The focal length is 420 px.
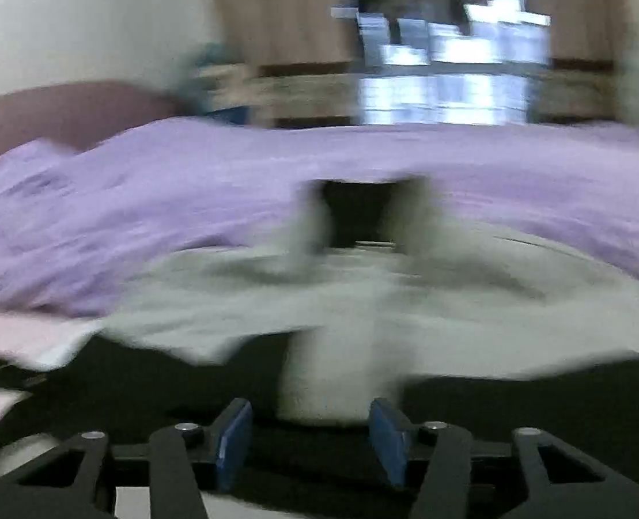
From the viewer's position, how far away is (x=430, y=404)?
0.268 metres

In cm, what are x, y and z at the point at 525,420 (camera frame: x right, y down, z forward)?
(13.1, 9.8, 23.5)

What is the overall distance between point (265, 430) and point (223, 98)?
2.269m

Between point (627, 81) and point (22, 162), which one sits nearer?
point (22, 162)

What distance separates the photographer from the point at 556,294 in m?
0.341

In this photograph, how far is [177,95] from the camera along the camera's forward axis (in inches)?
88.36

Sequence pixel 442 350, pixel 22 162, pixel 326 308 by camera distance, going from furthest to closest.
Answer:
1. pixel 22 162
2. pixel 326 308
3. pixel 442 350

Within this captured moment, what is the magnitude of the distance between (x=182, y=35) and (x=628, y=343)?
2.743 m

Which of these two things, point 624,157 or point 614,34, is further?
point 614,34

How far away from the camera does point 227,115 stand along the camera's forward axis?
2.196 metres

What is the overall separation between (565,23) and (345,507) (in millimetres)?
2385

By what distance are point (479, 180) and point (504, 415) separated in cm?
36.9

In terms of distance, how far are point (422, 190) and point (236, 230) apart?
0.799 feet

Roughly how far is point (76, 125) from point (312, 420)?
164.8cm

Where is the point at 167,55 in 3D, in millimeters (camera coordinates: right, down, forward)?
(-884, -1238, 2236)

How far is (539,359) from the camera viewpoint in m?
0.290

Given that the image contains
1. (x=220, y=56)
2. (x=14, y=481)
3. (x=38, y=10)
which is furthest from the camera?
(x=220, y=56)

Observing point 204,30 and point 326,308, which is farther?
point 204,30

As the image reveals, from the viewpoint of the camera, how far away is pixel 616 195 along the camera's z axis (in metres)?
0.450

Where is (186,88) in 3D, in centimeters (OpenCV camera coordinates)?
(-75.1, -99.6, 225.3)

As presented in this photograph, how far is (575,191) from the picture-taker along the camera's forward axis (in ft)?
1.561

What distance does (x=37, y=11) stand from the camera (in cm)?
142.8

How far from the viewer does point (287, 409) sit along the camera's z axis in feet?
0.917
